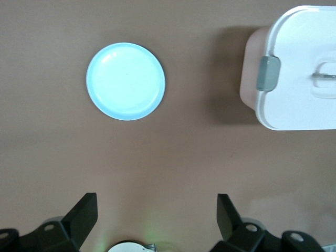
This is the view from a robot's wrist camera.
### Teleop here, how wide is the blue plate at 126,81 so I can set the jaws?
~18.7 centimetres

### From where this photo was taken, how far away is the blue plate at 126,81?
~50.0 centimetres

